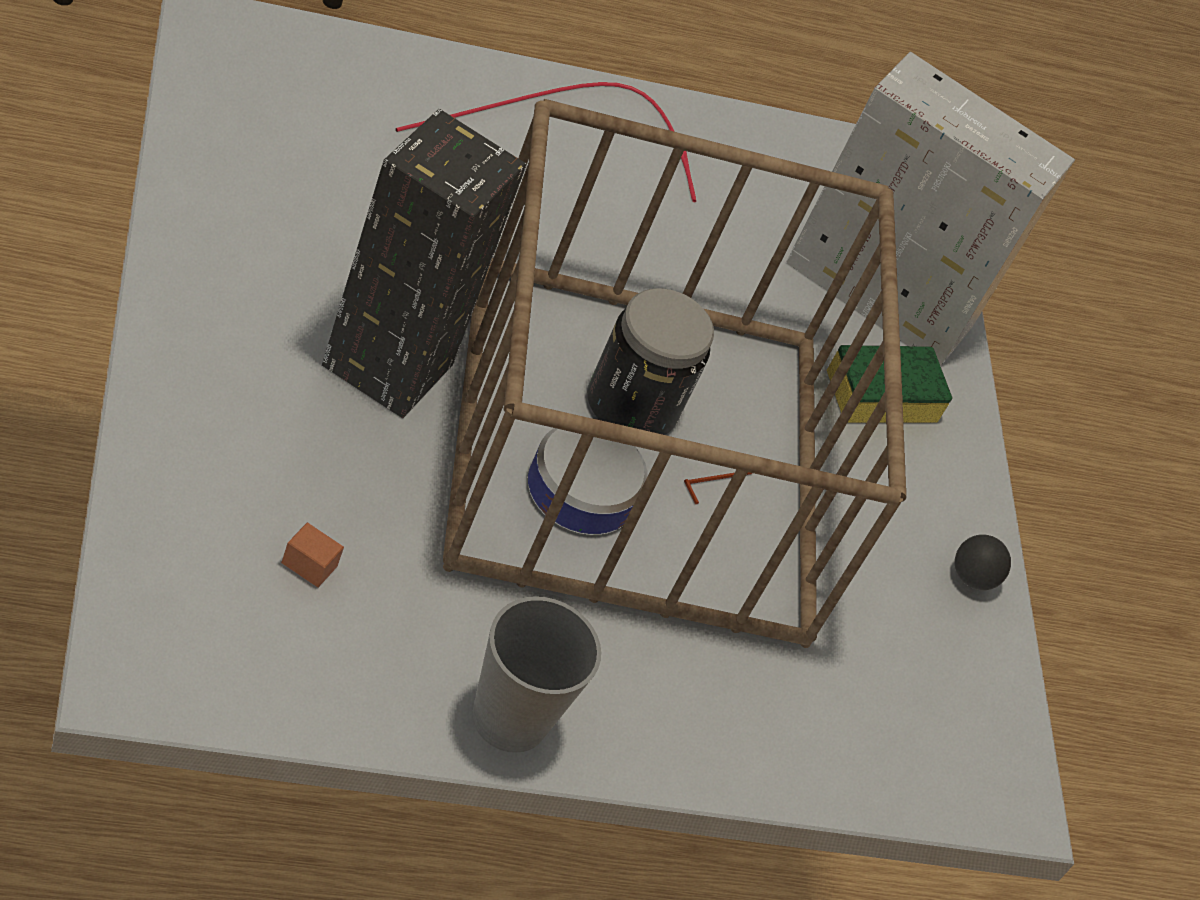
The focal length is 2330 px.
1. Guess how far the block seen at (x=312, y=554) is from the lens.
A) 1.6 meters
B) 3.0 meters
A
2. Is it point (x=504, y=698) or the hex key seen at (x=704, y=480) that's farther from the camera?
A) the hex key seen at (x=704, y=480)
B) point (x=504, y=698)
A
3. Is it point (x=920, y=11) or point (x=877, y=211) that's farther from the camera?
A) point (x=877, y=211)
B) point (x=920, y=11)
B
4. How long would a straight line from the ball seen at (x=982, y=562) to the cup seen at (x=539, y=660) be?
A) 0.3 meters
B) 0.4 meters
B
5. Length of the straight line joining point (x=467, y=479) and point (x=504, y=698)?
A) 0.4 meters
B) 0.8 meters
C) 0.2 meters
C
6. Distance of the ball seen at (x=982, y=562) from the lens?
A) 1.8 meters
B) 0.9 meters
A
